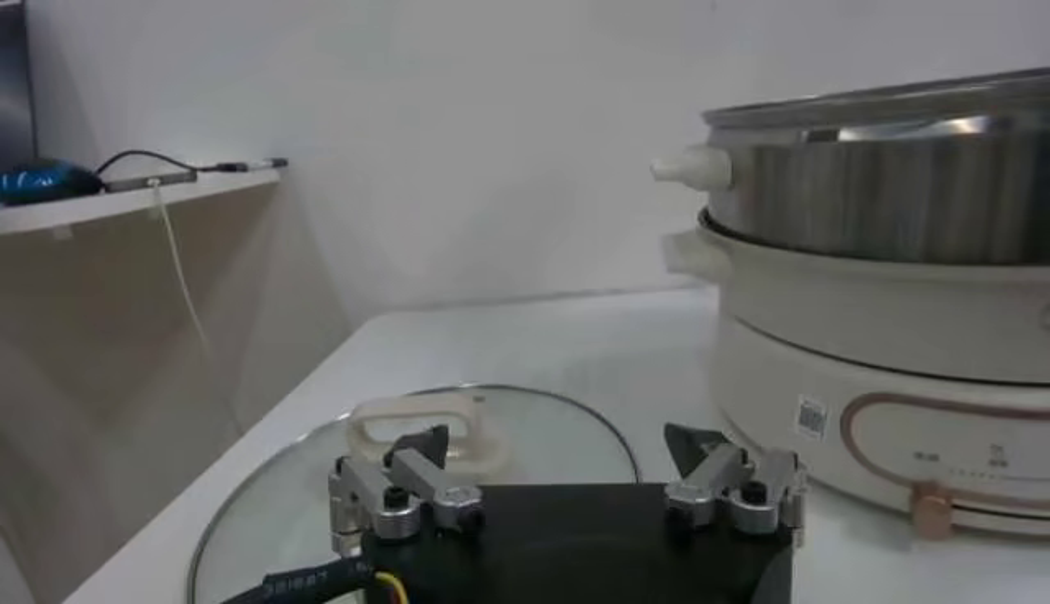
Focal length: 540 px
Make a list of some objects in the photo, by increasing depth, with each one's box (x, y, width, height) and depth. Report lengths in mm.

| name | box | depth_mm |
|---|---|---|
| white electric cooker | [653, 72, 397, 466] | 250 |
| glass pot lid | [187, 384, 453, 220] | 355 |

